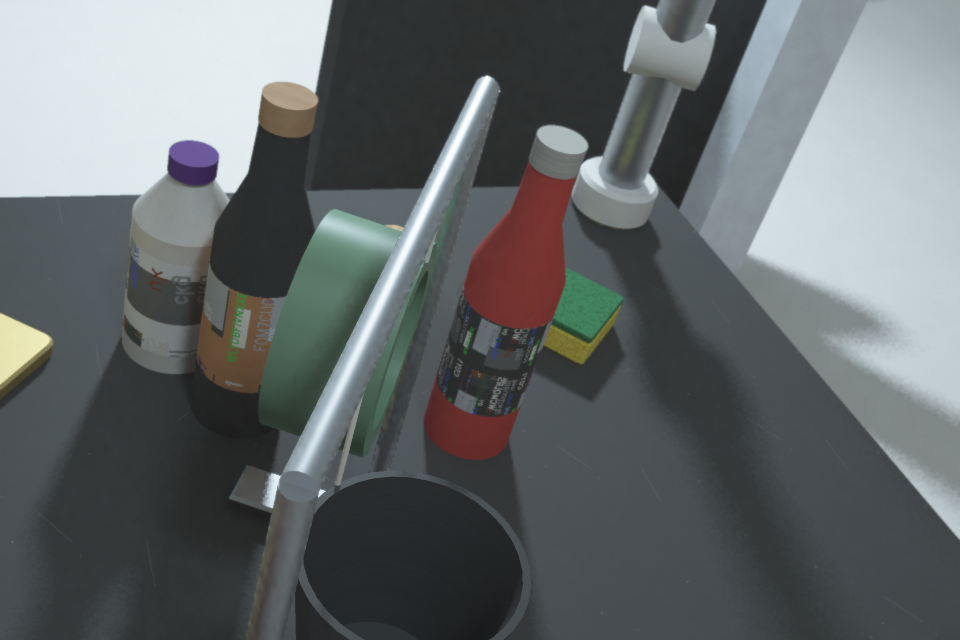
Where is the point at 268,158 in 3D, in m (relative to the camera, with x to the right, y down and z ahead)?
(-0.115, -0.088, 0.644)

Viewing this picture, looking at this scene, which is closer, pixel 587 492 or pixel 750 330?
pixel 587 492

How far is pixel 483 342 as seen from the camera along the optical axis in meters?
0.731

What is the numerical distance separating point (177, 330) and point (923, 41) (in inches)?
129.88

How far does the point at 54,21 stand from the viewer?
2366mm

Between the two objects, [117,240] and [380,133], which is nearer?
[117,240]

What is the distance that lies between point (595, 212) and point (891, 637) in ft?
1.477

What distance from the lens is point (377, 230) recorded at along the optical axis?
0.518 m

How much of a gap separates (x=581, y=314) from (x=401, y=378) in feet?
0.970

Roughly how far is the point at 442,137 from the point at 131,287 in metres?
1.223

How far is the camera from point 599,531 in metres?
0.768

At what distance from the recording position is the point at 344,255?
0.498 meters

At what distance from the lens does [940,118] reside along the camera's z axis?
10.248ft

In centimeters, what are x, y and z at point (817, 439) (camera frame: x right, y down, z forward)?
(25.6, 9.1, 90.0)

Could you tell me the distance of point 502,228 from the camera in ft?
2.315

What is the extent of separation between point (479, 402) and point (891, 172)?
228.5 centimetres

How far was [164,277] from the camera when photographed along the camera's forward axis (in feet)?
2.407

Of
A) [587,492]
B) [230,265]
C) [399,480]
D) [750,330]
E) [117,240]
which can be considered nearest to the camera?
[399,480]

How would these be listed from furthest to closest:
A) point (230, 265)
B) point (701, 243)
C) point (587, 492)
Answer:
point (701, 243) > point (587, 492) > point (230, 265)

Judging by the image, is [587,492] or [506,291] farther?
[587,492]

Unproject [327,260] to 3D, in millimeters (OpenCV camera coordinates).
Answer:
(-64, -25, 495)

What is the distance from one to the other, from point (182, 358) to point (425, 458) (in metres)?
0.172

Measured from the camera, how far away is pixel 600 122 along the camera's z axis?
2049mm
